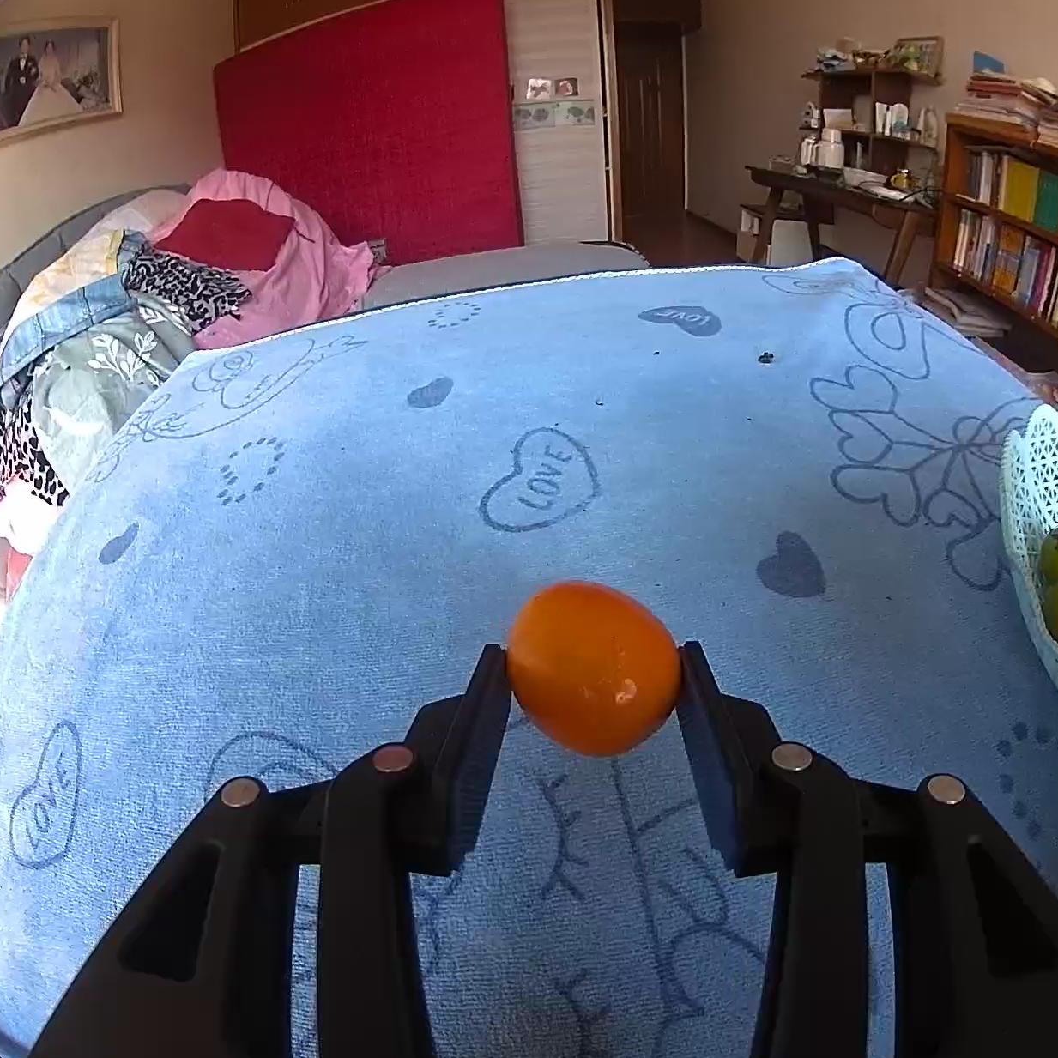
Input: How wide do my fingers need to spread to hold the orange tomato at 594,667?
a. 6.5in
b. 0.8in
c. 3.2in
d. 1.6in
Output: d
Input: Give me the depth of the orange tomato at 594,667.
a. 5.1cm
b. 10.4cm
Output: b
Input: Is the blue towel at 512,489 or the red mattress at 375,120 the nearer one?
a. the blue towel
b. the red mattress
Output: a
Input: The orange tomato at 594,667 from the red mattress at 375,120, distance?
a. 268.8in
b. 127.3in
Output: b
